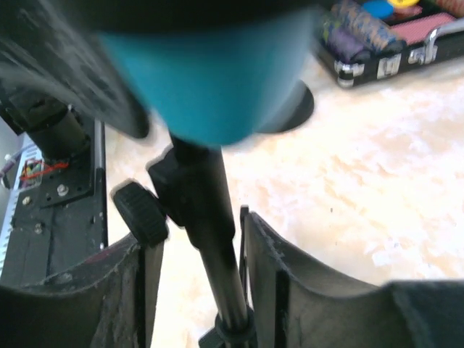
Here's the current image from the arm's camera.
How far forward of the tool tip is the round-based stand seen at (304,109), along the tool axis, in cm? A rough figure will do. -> Around 24 centimeters forward.
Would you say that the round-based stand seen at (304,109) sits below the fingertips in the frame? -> No.
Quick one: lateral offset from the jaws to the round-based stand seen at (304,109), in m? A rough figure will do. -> 0.12 meters to the right, approximately.
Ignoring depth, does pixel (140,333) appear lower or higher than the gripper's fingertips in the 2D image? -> Pixel (140,333) is lower in the 2D image.
